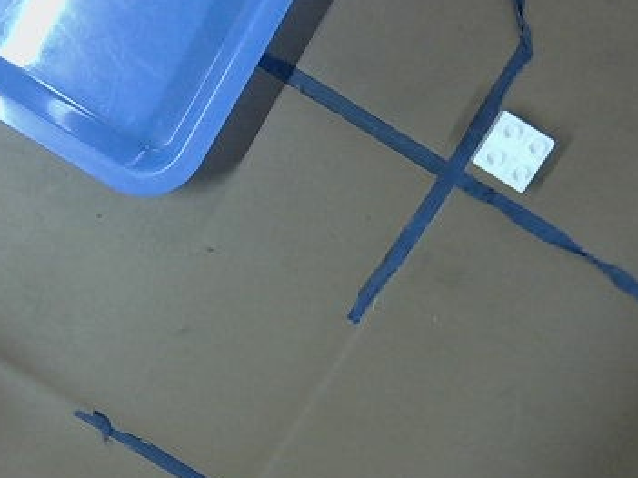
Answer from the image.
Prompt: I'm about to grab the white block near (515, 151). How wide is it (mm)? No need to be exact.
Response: 33

